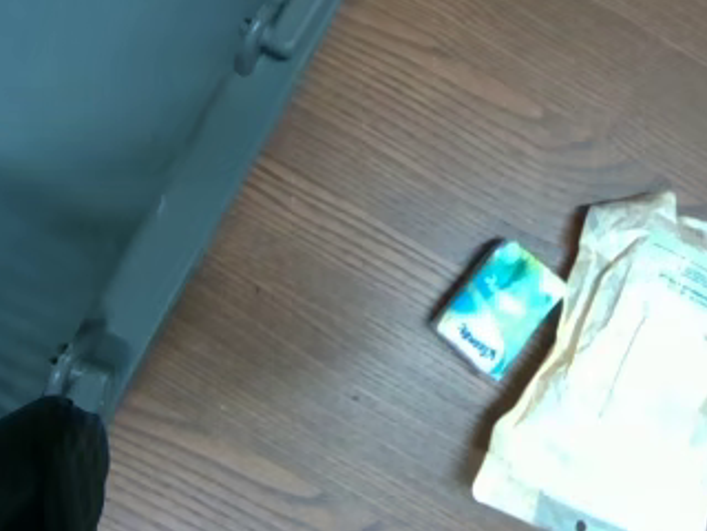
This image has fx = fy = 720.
**If your eyes travel up the frame, which of the small teal packet seen at (509, 295) or the beige pouch is the final one they meet?**
the small teal packet

**Within the frame, could more equal-width items be lined up side by side to the left of the beige pouch than to its right?**
yes

**Which direction, left or right, would the beige pouch travel in this view if relocated to the gripper's other side?**
left

**With pixel x growing to the right, is the gripper's x-coordinate smaller or larger than the small teal packet seen at (509, 295)'s in the camera image?**
smaller

